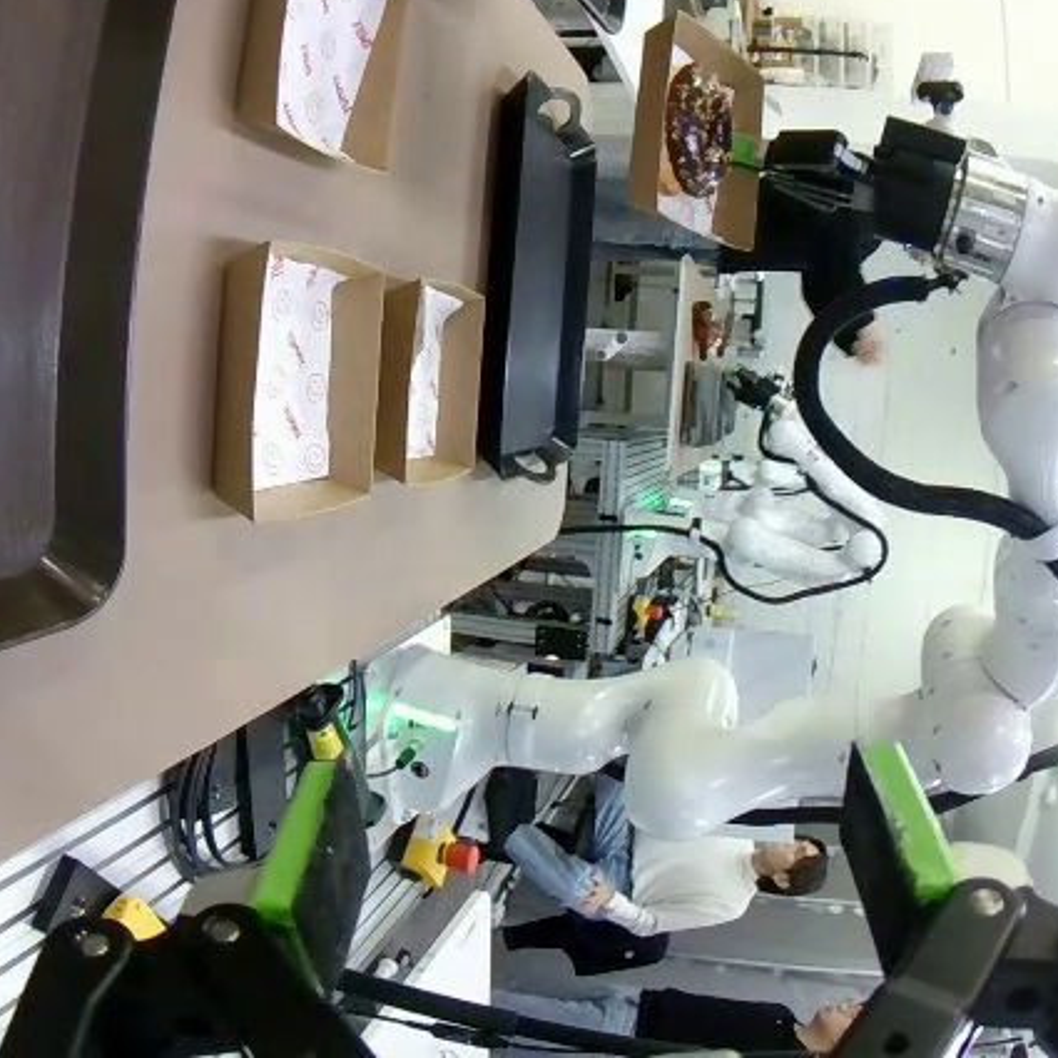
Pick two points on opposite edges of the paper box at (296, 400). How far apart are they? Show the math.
Real size ≈ 15.8 cm
Endpoints: (289, 518), (306, 245)
Size in the image = √((306 − 289)² + (518 − 245)²) = 274 px
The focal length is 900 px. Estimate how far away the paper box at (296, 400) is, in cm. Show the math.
Distance from the camera = focal length × real size ÷ size in the image = 900 × 15.8 ÷ 274 = 51.9 cm
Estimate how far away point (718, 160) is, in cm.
60.0
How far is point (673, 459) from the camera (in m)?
2.679
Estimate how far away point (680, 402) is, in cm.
265.7
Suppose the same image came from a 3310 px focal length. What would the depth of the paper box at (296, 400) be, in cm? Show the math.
Distance from the camera = focal length × real size ÷ size in the image = 3310 × 15.8 ÷ 274 = 190.9 cm
